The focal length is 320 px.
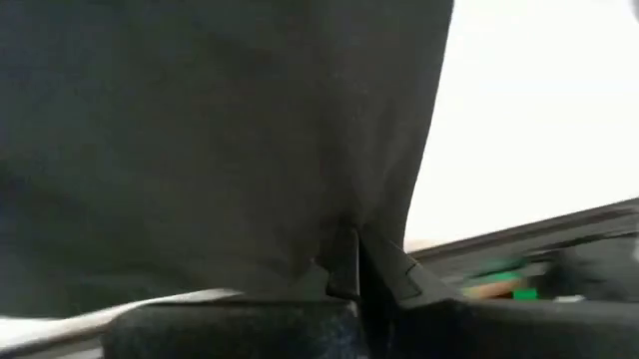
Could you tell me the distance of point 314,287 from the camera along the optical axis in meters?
0.063

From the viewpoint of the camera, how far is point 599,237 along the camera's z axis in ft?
0.532

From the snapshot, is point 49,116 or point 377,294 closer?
point 377,294

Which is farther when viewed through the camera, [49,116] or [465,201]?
[465,201]

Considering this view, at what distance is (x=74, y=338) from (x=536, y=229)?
0.288 metres

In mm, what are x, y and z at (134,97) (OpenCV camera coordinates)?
(-74, -34, 128)

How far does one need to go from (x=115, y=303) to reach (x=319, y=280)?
161mm

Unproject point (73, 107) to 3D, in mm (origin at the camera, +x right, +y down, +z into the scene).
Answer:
(-98, -29, 126)

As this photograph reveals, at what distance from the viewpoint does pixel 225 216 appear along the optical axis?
159 millimetres

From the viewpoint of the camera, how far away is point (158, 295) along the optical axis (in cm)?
17.4

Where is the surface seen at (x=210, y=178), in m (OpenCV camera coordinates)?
(-0.051, -0.002, 0.149)

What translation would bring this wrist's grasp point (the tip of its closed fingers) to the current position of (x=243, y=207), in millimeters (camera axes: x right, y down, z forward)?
(-48, -5, 49)

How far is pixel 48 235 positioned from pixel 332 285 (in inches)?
6.31

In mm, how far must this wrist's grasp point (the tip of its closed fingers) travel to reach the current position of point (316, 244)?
55

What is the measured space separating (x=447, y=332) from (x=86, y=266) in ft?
0.610

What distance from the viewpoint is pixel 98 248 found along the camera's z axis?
0.520 ft

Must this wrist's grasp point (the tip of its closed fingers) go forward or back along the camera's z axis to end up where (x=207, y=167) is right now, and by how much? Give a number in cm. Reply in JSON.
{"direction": "forward", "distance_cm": 3.7}

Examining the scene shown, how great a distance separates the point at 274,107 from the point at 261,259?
0.084 m

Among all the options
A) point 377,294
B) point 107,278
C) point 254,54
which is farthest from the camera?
point 107,278

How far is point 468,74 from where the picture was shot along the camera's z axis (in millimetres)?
150

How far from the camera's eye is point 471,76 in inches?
5.92

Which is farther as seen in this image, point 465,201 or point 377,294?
point 465,201

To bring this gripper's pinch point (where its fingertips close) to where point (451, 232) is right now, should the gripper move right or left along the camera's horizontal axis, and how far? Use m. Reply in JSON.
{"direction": "right", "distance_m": 0.066}

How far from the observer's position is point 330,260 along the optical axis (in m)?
0.075

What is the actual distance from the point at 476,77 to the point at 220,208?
0.451ft

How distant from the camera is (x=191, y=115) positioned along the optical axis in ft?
0.440

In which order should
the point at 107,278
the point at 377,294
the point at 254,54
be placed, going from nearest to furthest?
the point at 377,294, the point at 254,54, the point at 107,278
